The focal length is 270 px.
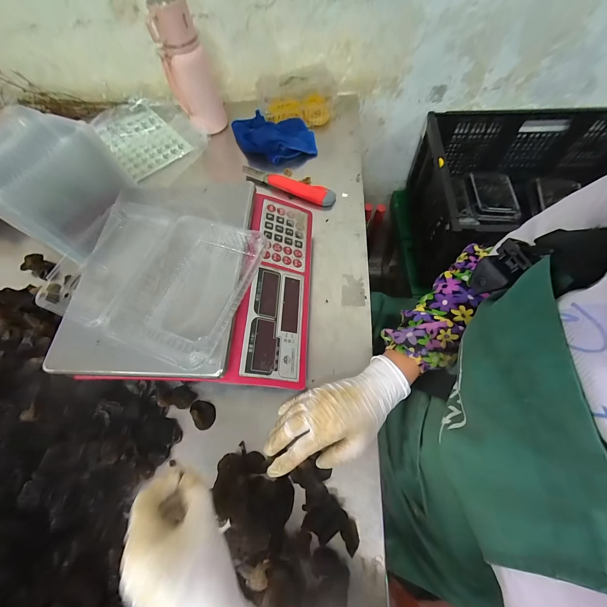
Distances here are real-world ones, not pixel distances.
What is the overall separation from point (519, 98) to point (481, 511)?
86.9 centimetres

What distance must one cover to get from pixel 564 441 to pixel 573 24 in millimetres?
810

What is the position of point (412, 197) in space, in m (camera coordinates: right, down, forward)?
(0.332, -0.324, 0.835)

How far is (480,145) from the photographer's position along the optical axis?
75.1 centimetres

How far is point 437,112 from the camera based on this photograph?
2.290 feet

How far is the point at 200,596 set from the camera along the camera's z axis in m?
0.193

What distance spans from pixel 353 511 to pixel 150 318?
13.17 inches

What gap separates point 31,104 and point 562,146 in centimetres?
135.5

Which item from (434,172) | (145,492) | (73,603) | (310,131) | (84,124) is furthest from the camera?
(434,172)

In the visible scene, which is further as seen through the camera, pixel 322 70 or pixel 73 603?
pixel 322 70

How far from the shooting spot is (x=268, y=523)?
30.9 cm

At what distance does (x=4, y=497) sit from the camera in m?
0.298

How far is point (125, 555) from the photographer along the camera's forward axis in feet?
0.673

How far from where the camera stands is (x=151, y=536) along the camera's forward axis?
0.213 m

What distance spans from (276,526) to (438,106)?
91.7 cm

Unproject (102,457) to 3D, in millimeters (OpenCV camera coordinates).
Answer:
(-252, 193, 343)

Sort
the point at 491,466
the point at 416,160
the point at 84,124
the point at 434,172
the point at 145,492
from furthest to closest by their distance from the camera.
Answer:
the point at 416,160
the point at 434,172
the point at 84,124
the point at 145,492
the point at 491,466

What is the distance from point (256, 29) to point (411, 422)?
838 mm

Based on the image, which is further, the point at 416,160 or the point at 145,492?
the point at 416,160

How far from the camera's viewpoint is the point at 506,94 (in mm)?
652

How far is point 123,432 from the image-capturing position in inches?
13.76

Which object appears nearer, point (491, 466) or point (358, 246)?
point (491, 466)

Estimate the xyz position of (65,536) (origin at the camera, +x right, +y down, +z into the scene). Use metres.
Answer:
(-0.266, 0.261, 0.306)
